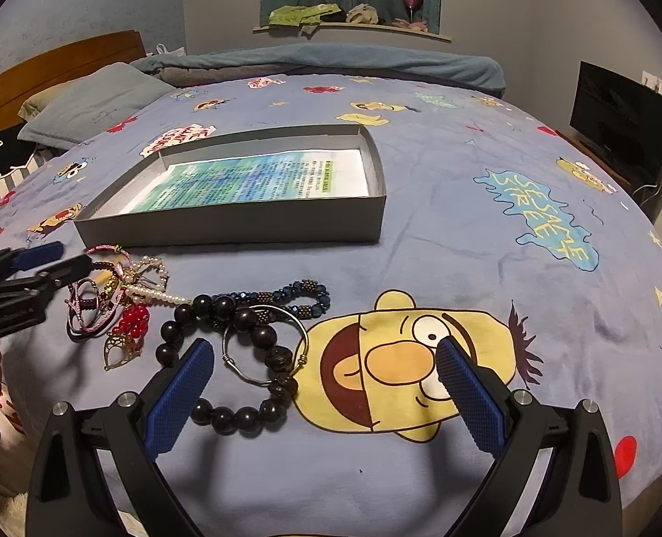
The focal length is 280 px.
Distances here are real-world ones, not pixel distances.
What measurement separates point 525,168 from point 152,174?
1.779 ft

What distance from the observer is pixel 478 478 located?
9.2 cm

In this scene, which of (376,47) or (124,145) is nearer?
(124,145)

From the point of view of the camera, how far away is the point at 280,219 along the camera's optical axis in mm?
180

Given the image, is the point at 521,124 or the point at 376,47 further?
the point at 376,47

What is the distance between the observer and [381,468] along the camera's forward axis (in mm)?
105

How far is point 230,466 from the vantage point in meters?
0.10

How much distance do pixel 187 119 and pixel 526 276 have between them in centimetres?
74.1

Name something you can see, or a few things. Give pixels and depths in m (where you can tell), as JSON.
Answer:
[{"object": "blue bead bracelet", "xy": [298, 294]}, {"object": "large black bead bracelet", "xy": [235, 414]}, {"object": "folded blanket", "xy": [325, 61], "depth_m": 0.953}, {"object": "grey pillow", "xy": [97, 102]}, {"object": "silver bangle", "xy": [262, 347]}, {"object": "dark TV", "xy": [621, 115]}]

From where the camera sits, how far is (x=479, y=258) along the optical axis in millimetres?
184

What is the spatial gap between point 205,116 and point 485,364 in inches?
28.21

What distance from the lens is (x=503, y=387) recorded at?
70 millimetres

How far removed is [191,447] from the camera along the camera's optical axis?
11.0 centimetres

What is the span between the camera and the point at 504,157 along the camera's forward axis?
343 mm

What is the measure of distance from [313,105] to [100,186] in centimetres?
47.1

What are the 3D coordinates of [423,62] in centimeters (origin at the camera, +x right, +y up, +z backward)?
(40.7, 87.8, -88.9)

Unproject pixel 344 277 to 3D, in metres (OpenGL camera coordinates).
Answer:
(0.008, -0.005, -0.174)

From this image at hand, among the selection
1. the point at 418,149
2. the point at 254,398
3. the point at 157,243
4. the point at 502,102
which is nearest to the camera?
the point at 254,398
